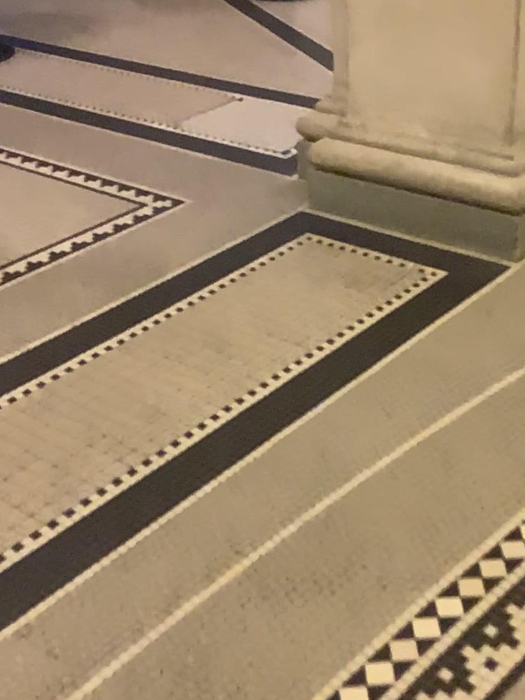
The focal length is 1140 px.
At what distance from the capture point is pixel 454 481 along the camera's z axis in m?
2.17

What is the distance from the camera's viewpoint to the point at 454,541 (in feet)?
6.64

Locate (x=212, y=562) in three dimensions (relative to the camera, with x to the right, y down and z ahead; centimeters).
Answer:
(-9, 37, 202)

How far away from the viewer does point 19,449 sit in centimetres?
237

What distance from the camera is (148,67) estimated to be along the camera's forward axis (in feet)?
15.6

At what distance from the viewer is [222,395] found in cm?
250

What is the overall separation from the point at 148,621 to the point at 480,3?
1.78 m

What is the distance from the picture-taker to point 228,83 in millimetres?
4534

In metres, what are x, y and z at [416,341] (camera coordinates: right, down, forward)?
(0.36, -0.02, 2.65)

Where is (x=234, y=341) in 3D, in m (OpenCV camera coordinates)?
(-0.07, -0.02, 2.71)

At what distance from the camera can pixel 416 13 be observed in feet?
9.77

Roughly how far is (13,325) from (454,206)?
122 centimetres

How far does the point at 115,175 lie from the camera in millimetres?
3714

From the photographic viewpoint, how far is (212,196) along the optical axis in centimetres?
351
